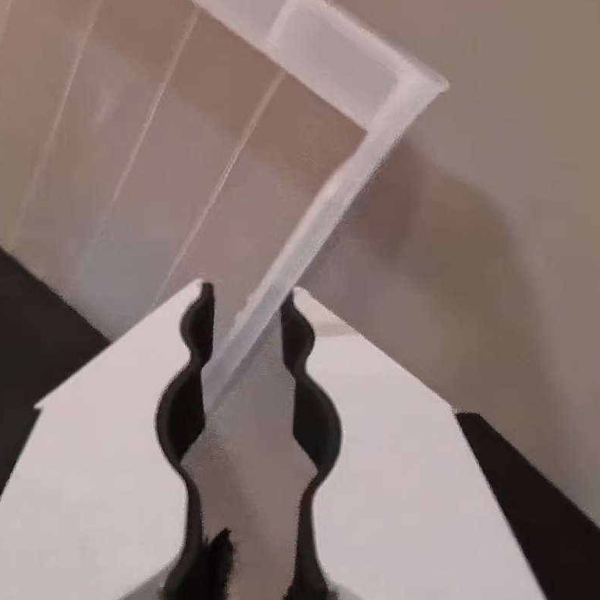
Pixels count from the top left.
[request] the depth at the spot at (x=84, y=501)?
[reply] 75 millimeters.
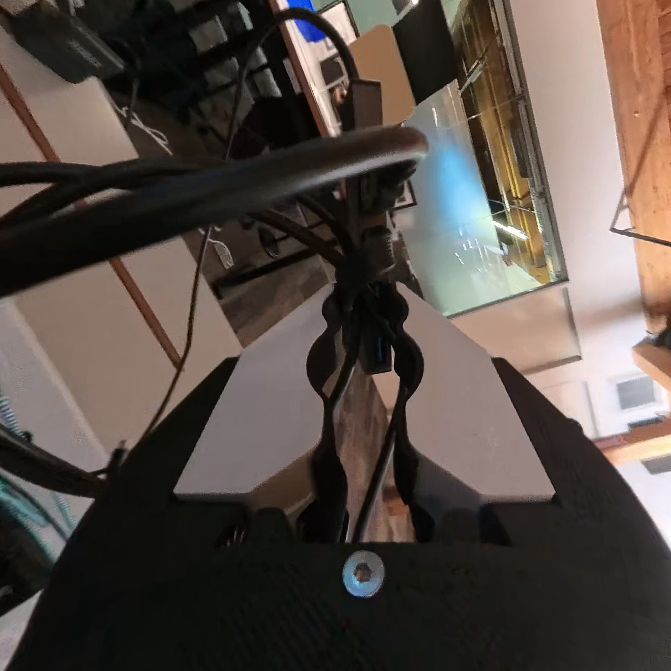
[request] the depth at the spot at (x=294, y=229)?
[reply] 127 millimeters.
